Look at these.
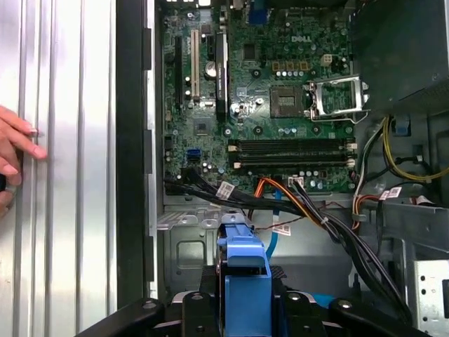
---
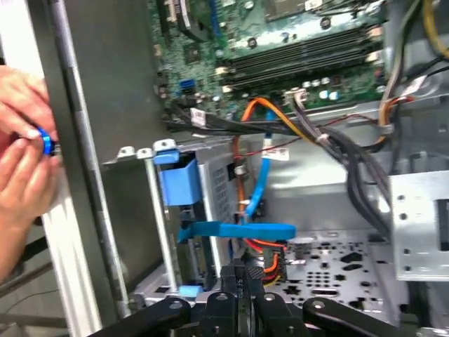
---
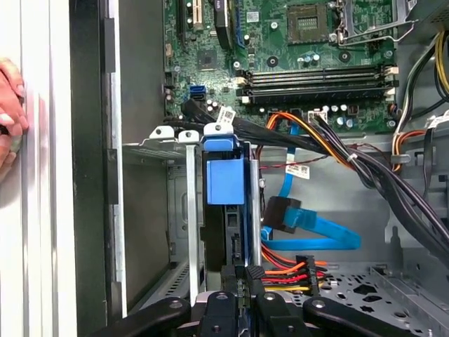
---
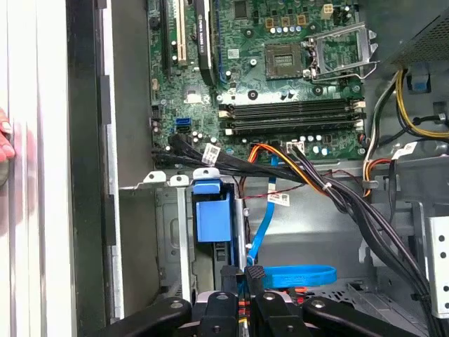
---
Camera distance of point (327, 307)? 10.6 cm
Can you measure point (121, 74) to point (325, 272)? 21.6 cm
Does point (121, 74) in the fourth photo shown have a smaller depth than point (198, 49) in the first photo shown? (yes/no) yes
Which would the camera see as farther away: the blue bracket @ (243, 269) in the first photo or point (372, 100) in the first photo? point (372, 100) in the first photo
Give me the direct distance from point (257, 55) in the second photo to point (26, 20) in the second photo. 38.7 cm
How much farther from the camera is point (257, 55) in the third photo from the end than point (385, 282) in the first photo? 4.2 cm
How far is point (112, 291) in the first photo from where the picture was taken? 36.4 cm
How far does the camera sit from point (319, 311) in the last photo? 10.5 cm
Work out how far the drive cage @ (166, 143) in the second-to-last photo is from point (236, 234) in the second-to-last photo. 7.4 cm
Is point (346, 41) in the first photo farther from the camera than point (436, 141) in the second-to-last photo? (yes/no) yes
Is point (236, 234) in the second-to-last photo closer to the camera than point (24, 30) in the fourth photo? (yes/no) yes
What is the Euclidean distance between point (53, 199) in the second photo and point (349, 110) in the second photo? 47.7 cm
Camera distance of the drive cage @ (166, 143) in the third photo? 18.3 cm
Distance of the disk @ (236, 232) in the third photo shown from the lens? 16.8 cm
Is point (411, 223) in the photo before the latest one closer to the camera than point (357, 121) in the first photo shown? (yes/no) yes
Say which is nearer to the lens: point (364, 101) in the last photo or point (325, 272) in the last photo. point (325, 272) in the last photo
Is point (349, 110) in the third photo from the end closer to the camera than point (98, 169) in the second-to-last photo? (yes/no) no
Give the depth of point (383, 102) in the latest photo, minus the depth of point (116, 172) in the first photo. 11.4 cm
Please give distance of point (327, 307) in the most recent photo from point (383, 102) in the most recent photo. 27.9 cm
